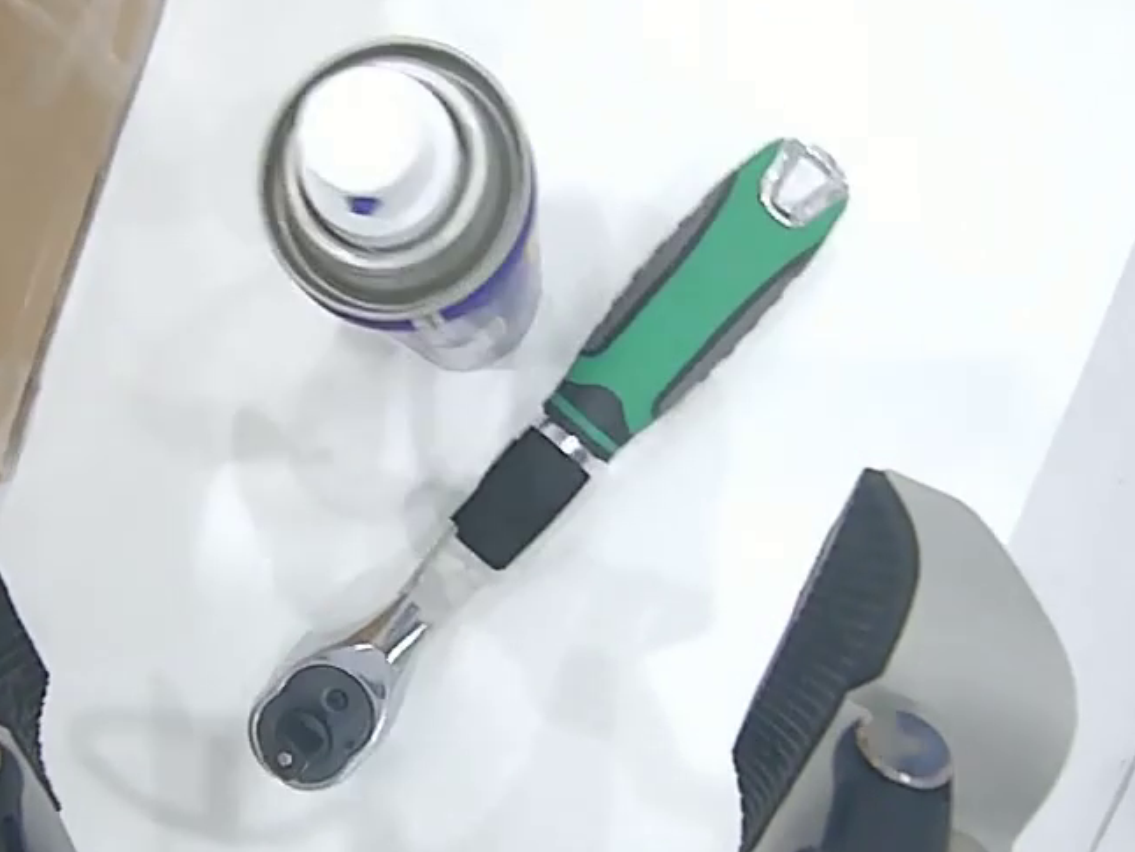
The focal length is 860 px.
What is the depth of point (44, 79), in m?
0.199
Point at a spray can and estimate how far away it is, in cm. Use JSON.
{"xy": [399, 173], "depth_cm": 11.0}
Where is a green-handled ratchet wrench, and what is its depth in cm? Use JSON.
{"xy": [728, 262], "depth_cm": 18.8}
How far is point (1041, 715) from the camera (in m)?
0.078
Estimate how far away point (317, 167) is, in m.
0.111
